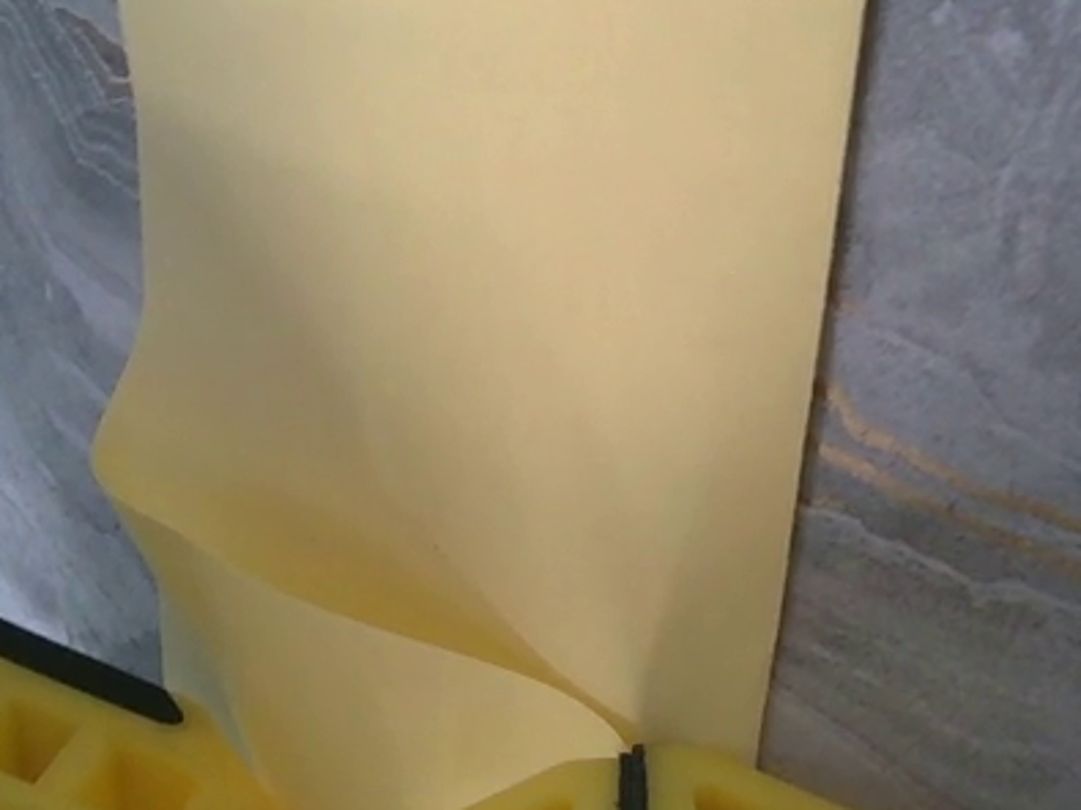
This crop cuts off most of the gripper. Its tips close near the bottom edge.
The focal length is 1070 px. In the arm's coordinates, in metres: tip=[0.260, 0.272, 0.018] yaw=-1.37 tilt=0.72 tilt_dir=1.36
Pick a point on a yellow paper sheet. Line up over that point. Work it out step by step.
Yellow paper sheet: at (491, 25)
Going straight down, the gripper lands at: (661, 787)
Offset right in the picture ≈ -0.014 m
Offset up in the picture ≈ 0.067 m
Picture right, in the arm's axes = (cos(yaw), sin(yaw)) = (cos(-1.37), sin(-1.37)) = (0.199, -0.980)
Picture up, in the arm's axes = (-sin(yaw), cos(yaw)) = (0.980, 0.199)
Move = offset right · picture right + offset up · picture up = -0.014 · (0.199, -0.980) + 0.067 · (0.980, 0.199) = (0.063, 0.027) m
Target = tip + move = (0.260, 0.272) + (0.063, 0.027) = (0.323, 0.299) m
Length of the move = √(0.063² + 0.027²) = 0.069 m
Lined up before the move (within 0.02 m)? 0.069 ≥ 0.02, so no
